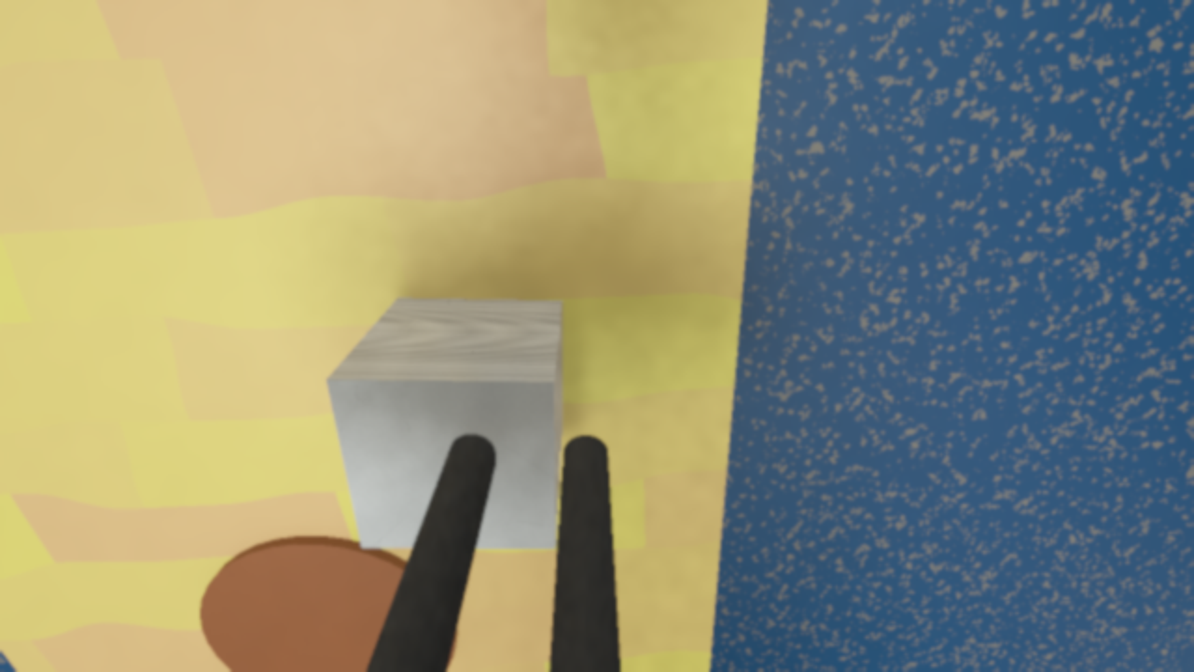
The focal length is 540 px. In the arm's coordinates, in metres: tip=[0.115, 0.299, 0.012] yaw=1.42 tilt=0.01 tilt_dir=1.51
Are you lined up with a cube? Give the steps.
Cube: pixel (443, 396)
Where the gripper would land: (533, 429)
Gap right in the image ≈ -0.018 m
Gap up in the image ≈ 0.008 m
Image right, in the arm's axes = (cos(yaw), sin(yaw)) = (cos(1.42), sin(1.42)) = (0.150, 0.989)
Image up, in the arm's axes = (-sin(yaw), cos(yaw)) = (-0.989, 0.150)
Move = gap right × image right + gap up × image up = -0.018 × (0.150, 0.989) + 0.008 × (-0.989, 0.150) = (-0.011, -0.017) m
Goal = tip + move = (0.115, 0.299) + (-0.011, -0.017) = (0.104, 0.282) m
Distance to move = √((-0.011)² + (-0.017)²) = 0.02025 m
Lined up (within 0.02 m)? 0.02025 ≥ 0.02, so no
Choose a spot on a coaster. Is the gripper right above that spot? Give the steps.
Coaster: pixel (301, 605)
Where the gripper would land: (533, 429)
Gap right in the image ≈ -0.089 m
Gap up in the image ≈ -0.105 m
Image right, in the arm's axes = (cos(yaw), sin(yaw)) = (cos(1.42), sin(1.42)) = (0.150, 0.989)
Image up, in the arm's axes = (-sin(yaw), cos(yaw)) = (-0.989, 0.150)
Move = gap right × image right + gap up × image up = -0.089 × (0.150, 0.989) + (-0.105) × (-0.989, 0.150) = (0.090, -0.104) m
Goal = tip + move = (0.115, 0.299) + (0.090, -0.104) = (0.205, 0.195) m
Distance to move = √(0.090² + (-0.104)²) = 0.138 m
Lined up (within 0.02 m)? 0.138 ≥ 0.02, so no
